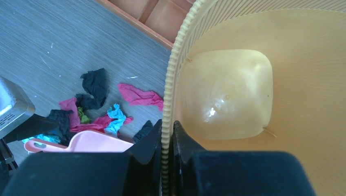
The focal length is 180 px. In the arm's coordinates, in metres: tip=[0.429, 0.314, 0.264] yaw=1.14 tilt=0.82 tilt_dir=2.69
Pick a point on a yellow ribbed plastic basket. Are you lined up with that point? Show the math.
Yellow ribbed plastic basket: pixel (302, 81)
Going straight down, the gripper lands at: (167, 121)
Error right in the picture ≈ 0.165 m
Error up in the picture ≈ 0.037 m
Picture right, in the arm's axes = (cos(yaw), sin(yaw)) = (cos(1.14), sin(1.14)) = (0.418, 0.909)
Picture up, in the arm's axes = (-sin(yaw), cos(yaw)) = (-0.909, 0.418)
Move = error right * picture right + error up * picture up = 0.165 * (0.418, 0.909) + 0.037 * (-0.909, 0.418) = (0.035, 0.165) m
Goal = tip + move = (0.429, 0.314) + (0.035, 0.165) = (0.464, 0.479) m
Length of the move = sqrt(0.035^2 + 0.165^2) = 0.169 m
Lined up (within 0.02 m)? 0.169 >= 0.02, so no
